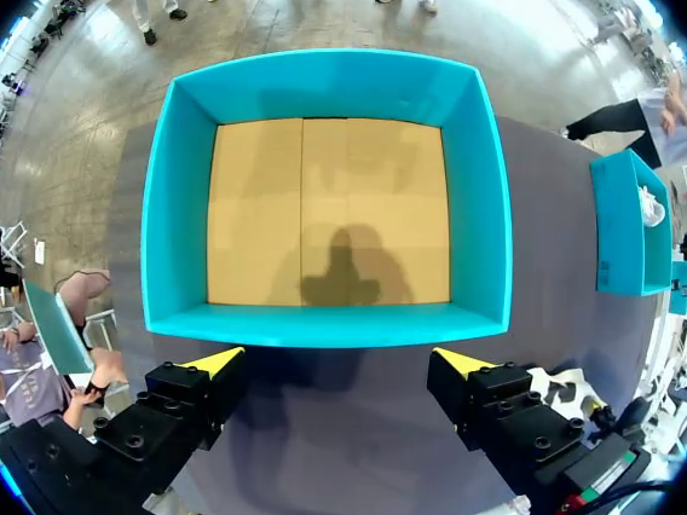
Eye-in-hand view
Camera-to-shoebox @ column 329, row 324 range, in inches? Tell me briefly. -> I'd say 10.1 inches.
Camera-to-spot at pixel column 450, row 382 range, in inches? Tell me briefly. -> I'd say 3.3 inches.
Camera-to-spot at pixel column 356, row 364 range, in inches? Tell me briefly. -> I'd say 13.6 inches.
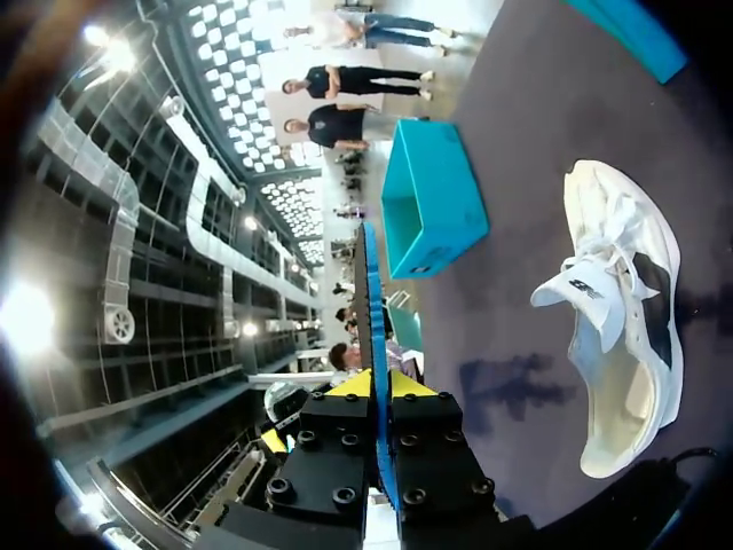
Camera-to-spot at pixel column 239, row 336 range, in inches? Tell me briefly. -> I'd say 230.9 inches.
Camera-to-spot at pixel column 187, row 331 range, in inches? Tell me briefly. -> I'd say 156.8 inches.
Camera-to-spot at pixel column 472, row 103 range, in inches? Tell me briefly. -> I'd say 15.0 inches.
